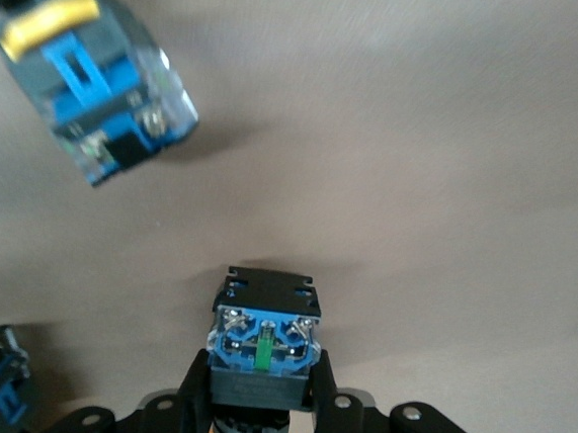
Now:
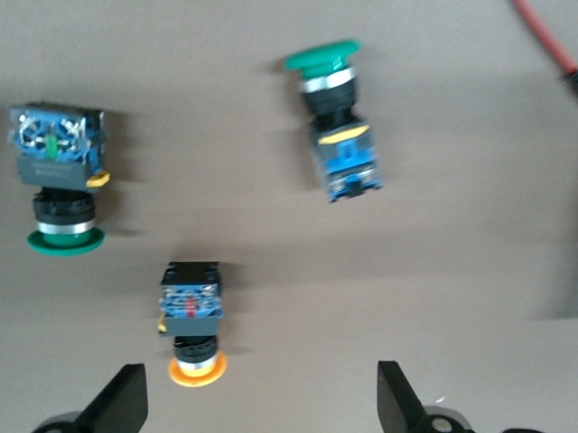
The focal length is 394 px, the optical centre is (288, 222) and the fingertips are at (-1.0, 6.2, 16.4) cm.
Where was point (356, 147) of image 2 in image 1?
[91, 59]
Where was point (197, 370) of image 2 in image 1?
out of view
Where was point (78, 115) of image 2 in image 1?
out of view
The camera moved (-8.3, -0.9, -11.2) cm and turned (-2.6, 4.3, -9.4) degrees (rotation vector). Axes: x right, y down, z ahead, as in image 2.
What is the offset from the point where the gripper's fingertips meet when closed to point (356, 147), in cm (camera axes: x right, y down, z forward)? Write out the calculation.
Same point in image 1: (91, 59)
Lens distortion: small
Without the rotation = (91, 59) rotated by (2.6, -4.3, 9.4) degrees = (81, -4)
Parallax in x = 81 − 356 = -275 px
Pixels from centre = 81 − 288 = -207 px
Depth = (focal length × move right − pixels from centre × move ahead) / parallax = (394 × (-8.3) − (-207) × (-11.2)) / (-275) = (-3270.2 − 2318.4) / (-275) = -5588.6 / (-275) = 20.3 cm
Right of the camera = (x − centre x) × depth / focal length = (356 − 288) × 20.3 / 394 = 3.5 cm
Down from the camera = (y − centre y) × depth / focal length = (147 − 222) × 20.3 / 394 = -3.9 cm
From the fingertips = (right, down, depth) − fingertips = (3.5, -3.9, 20.3) − (-1.0, 6.2, 16.4) = (4.5, -10.1, 3.9) cm
Between the fingers? no
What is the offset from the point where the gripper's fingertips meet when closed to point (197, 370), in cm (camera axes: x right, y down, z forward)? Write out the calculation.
Same point in image 1: out of view, so can't triangulate
Estimated depth ≈ 26.0 cm
Right of the camera = (x − centre x) × depth / focal length = (197 − 288) × 26.0 / 394 = -6.0 cm
Down from the camera = (y − centre y) × depth / focal length = (370 − 222) × 26.0 / 394 = 9.8 cm
From the fingertips = (right, down, depth) − fingertips = (-6.0, 9.8, 26.0) − (-1.0, 6.2, 16.4) = (-5.0, 3.6, 9.6) cm
Between the fingers? no
